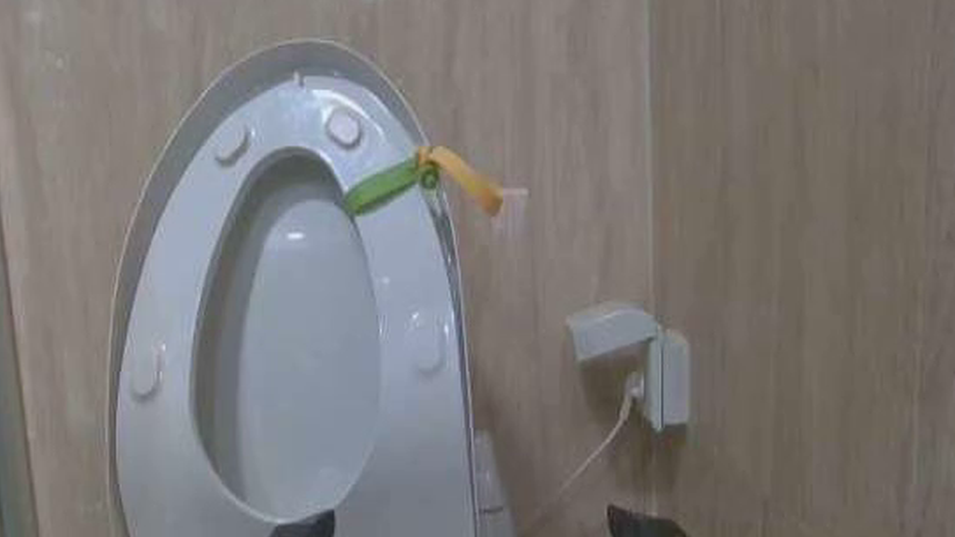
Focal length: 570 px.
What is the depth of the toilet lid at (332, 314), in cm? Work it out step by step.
Physical span ≈ 37.0 cm
Opposite edges: (113, 324), (459, 309)
Span in the image = √((459 − 113)² + (324 − 309)²) = 346 px
Depth = focal length × physical span / span in the image = 570 × 37.0 / 346 = 61.0 cm
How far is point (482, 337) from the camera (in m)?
0.932
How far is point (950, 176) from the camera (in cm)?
34.5
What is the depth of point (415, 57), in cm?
89.3
